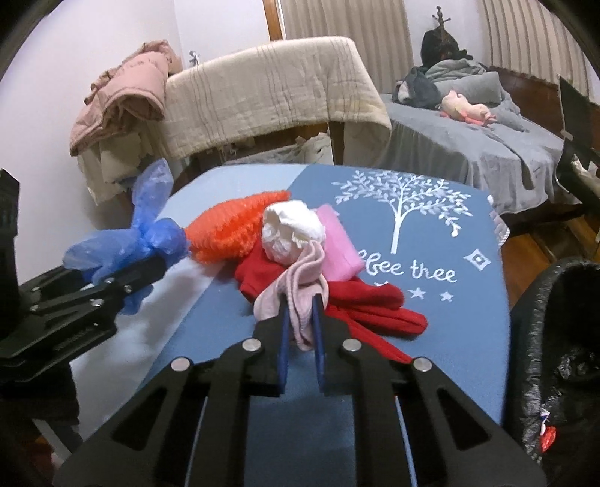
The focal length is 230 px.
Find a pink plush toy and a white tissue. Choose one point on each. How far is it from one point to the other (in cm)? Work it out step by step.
Pink plush toy: at (455, 105), depth ≈ 78.4 cm
White tissue: at (290, 225), depth ≈ 16.8 cm
Gap in the image plane ≈ 102.2 cm
Depth gap = 78.4 − 16.8 = 61.6 cm
Straight-line distance = √(gap in the image plane² + depth gap²) = √(102.2² + 61.6²) = 119.3 cm
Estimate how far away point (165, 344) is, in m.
0.174
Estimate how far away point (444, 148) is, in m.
0.632
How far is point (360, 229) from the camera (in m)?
0.255
